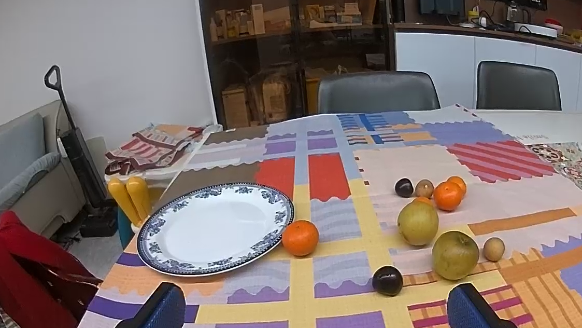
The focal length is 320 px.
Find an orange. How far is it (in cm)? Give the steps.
Pixel: (300, 236)
Edge pixels: (282, 238), (318, 238)
Size in the image = 318 - 282 = 36 px
Real size ≈ 4.0 cm
Depth = focal length * real size / size in the image = 320 * 4.0 / 36 = 35.6 cm
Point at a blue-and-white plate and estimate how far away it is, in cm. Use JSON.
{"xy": [220, 227], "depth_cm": 41.5}
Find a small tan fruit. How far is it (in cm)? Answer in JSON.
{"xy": [494, 248], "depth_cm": 30.4}
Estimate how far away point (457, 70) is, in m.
1.26
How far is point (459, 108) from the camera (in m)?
0.85
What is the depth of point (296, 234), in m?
0.34
